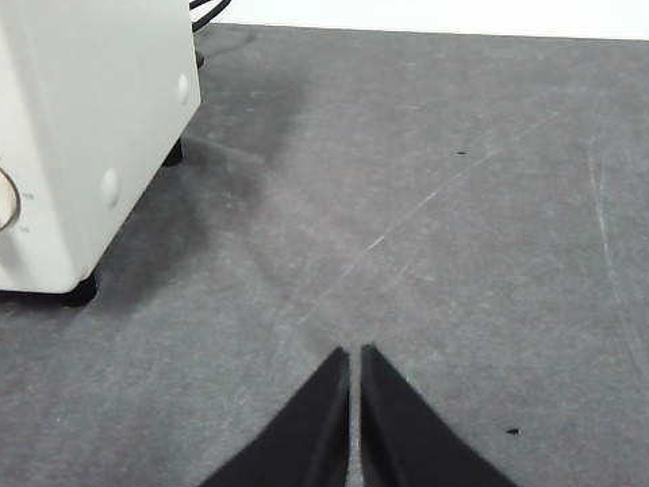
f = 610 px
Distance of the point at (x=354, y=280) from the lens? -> 32.2 centimetres from the camera.
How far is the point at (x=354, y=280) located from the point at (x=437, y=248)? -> Roughly 5.6 centimetres in a straight line.
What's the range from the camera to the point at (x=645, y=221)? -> I'd estimate 36.8 centimetres.
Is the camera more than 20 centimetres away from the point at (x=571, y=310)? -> Yes.
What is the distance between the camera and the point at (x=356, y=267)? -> 33.1 centimetres, roughly.
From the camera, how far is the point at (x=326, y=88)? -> I'd say 53.3 centimetres.
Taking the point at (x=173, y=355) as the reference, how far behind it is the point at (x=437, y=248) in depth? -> Roughly 6.5 centimetres farther from the camera.
